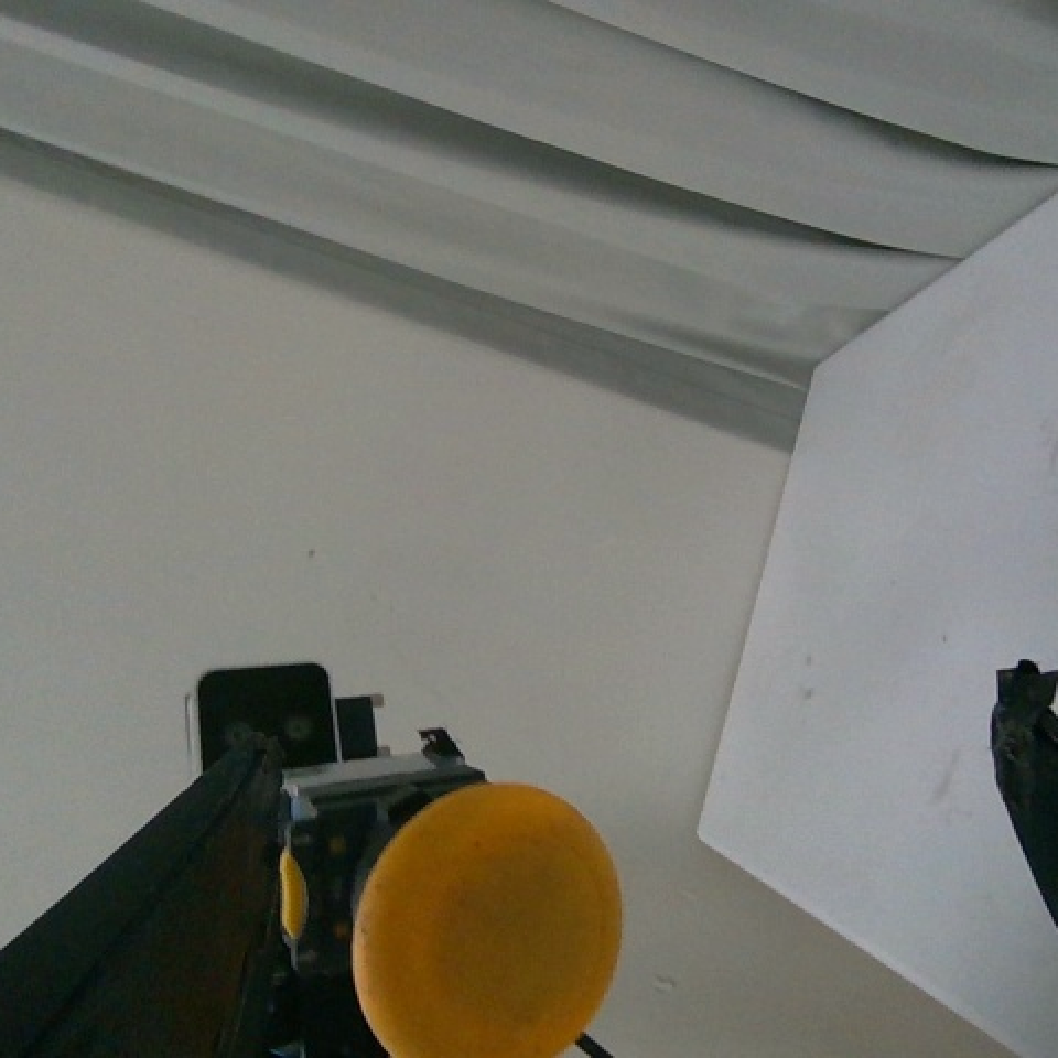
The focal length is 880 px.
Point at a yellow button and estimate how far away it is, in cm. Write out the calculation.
Location: (488, 931)
Endpoints: (355, 920), (620, 920)
Apparent size = 620 - 355 = 265 px
Actual size ≈ 3.5 cm
Distance = focal length × actual size / apparent size = 880 × 3.5 / 265 = 11.6 cm
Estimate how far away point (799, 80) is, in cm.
47.7
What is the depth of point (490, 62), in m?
0.515
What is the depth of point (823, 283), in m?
0.700
